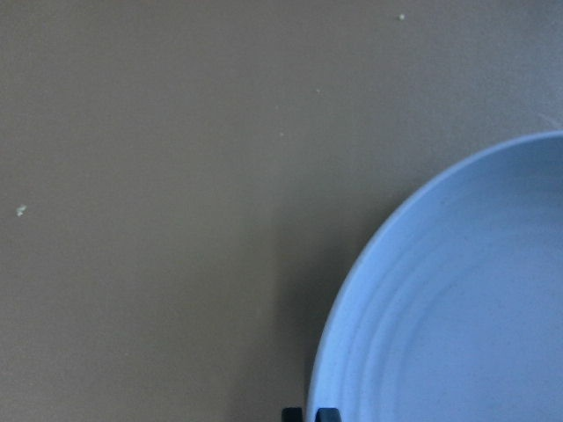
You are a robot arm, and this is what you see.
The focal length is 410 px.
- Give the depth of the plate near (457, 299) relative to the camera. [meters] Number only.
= 0.177
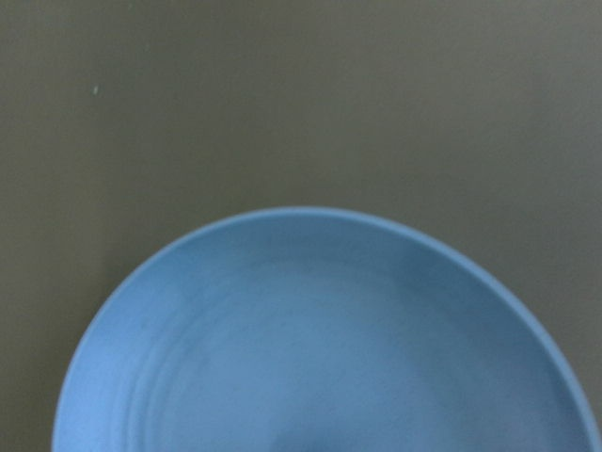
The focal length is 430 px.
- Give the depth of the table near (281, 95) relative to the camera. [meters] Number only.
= 0.203
